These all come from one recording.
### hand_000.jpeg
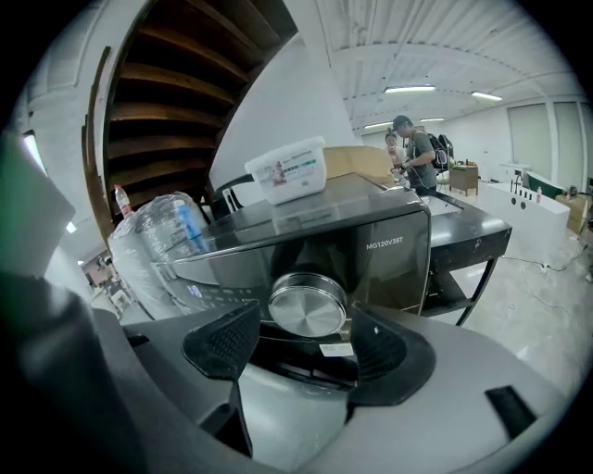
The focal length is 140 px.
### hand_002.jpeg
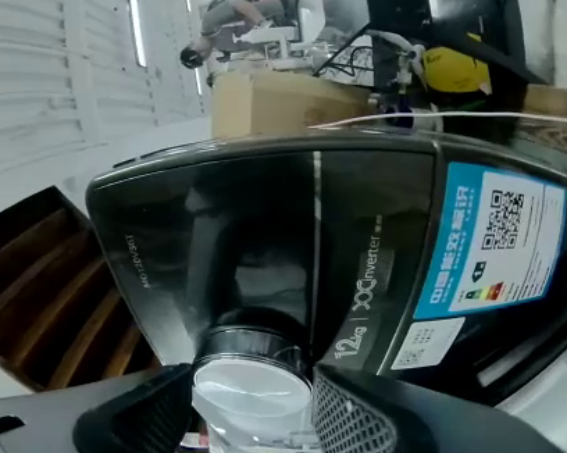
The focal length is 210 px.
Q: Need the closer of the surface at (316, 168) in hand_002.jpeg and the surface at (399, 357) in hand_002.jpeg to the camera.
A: The surface at (316, 168) in hand_002.jpeg.
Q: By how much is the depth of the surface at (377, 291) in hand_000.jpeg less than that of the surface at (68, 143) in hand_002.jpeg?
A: 1.264 metres.
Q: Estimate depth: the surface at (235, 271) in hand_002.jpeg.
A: 0.076 metres.
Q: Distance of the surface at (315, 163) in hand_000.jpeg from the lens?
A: 0.227 metres.
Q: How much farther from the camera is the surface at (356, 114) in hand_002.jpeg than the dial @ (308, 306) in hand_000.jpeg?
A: 0.668 metres.
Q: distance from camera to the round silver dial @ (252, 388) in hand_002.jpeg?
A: 0.078 metres.
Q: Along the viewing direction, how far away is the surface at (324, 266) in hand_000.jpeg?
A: 0.100 metres.
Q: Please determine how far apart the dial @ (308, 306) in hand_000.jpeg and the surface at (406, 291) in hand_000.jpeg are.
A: 0.082 metres.
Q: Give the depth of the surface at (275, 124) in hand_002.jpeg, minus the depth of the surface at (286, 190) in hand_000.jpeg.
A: 0.468 metres.
